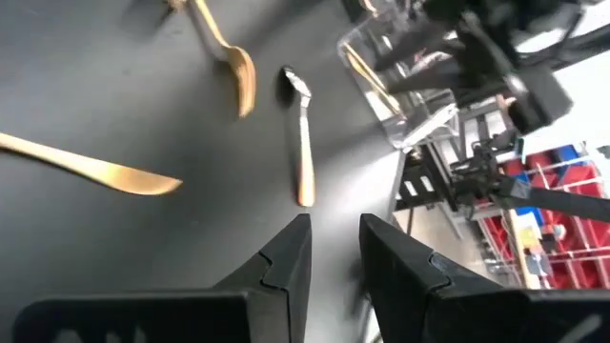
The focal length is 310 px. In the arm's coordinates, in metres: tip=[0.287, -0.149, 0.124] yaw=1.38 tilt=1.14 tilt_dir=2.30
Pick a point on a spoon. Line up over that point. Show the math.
Spoon: pixel (305, 155)
Going straight down, the gripper lands at: (152, 266)
Offset right in the picture ≈ 0.131 m
Offset up in the picture ≈ 0.131 m
Picture right, in the arm's axes = (cos(yaw), sin(yaw)) = (cos(1.38), sin(1.38)) = (0.190, 0.982)
Picture up, in the arm's axes = (-sin(yaw), cos(yaw)) = (-0.982, 0.190)
Move = offset right · picture right + offset up · picture up = 0.131 · (0.190, 0.982) + 0.131 · (-0.982, 0.190) = (-0.104, 0.154) m
New position = tip + move = (0.287, -0.149) + (-0.104, 0.154) = (0.183, 0.005) m
Distance to move = √((-0.104)² + 0.154²) = 0.186 m
Lined up before moving (within 0.02 m)? 0.186 ≥ 0.02, so no
